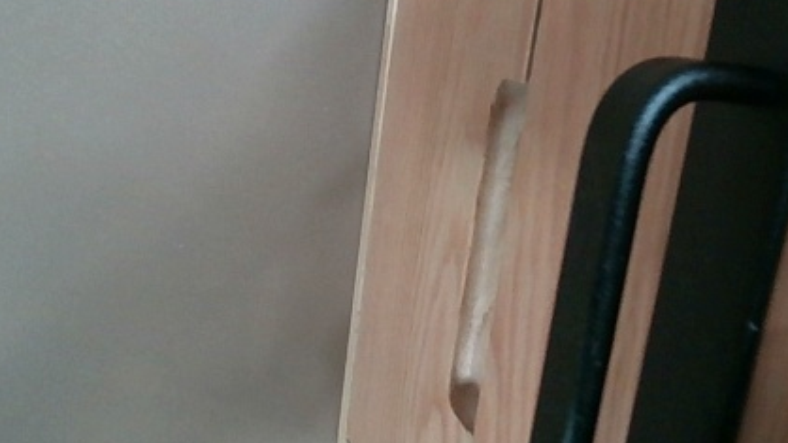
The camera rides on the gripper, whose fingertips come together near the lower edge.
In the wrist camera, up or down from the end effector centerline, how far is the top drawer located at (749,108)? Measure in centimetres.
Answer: up: 7.2
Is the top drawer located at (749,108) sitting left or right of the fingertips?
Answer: right
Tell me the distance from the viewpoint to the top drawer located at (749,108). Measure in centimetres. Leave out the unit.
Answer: 13.4
